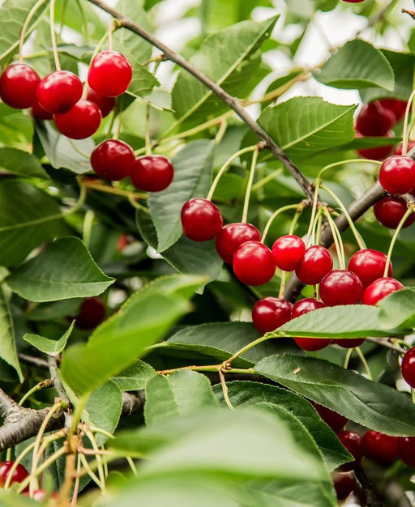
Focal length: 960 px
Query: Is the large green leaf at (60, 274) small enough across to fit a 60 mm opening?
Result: yes
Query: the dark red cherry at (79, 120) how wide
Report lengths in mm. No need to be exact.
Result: 20 mm
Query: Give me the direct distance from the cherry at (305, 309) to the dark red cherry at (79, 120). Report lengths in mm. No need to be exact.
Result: 132 mm
